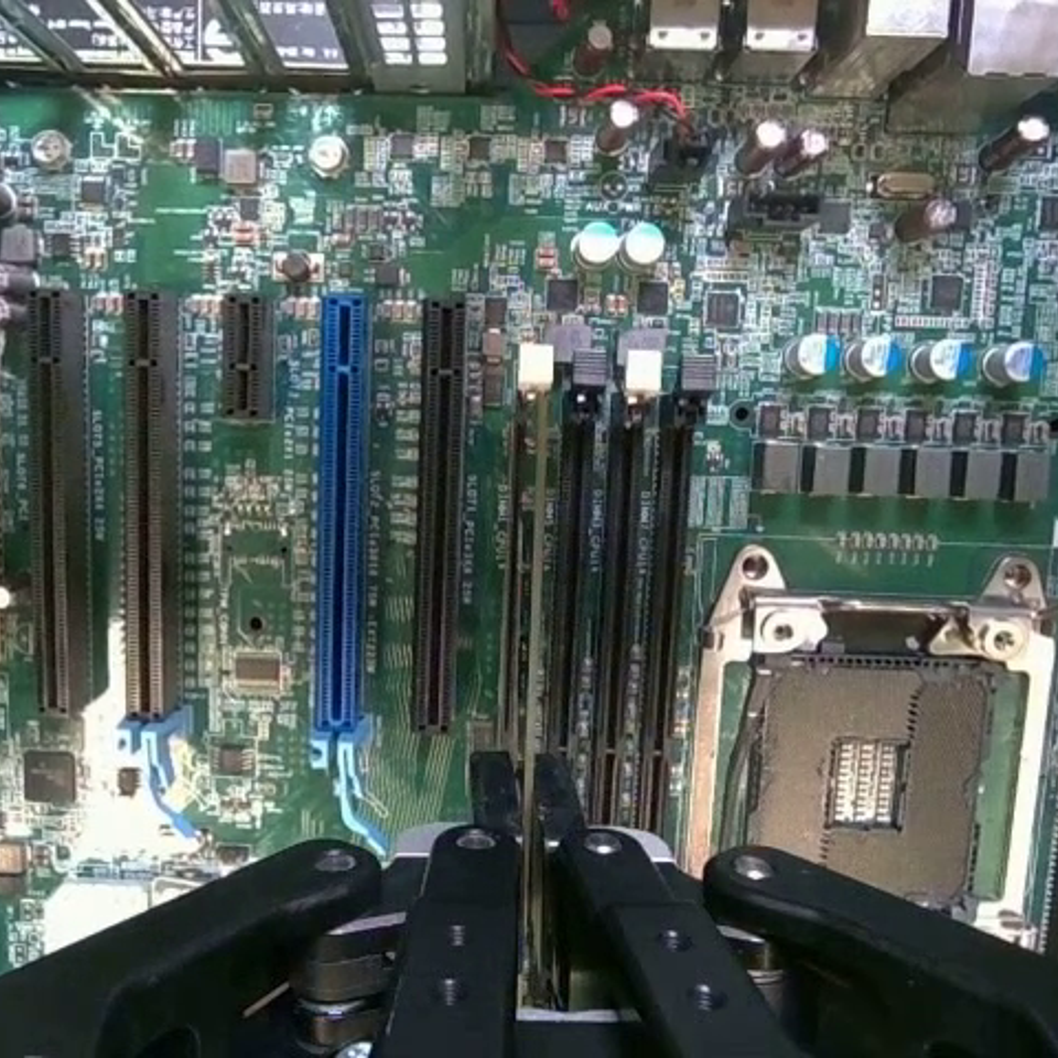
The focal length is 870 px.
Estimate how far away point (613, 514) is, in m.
0.18
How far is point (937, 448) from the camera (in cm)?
17.5
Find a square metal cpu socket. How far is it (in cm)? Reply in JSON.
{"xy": [878, 748], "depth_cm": 18.7}
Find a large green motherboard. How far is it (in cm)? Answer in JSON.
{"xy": [470, 219], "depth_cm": 17.8}
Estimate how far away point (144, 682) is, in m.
0.18
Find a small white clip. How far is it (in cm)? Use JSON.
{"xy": [536, 366], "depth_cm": 16.4}
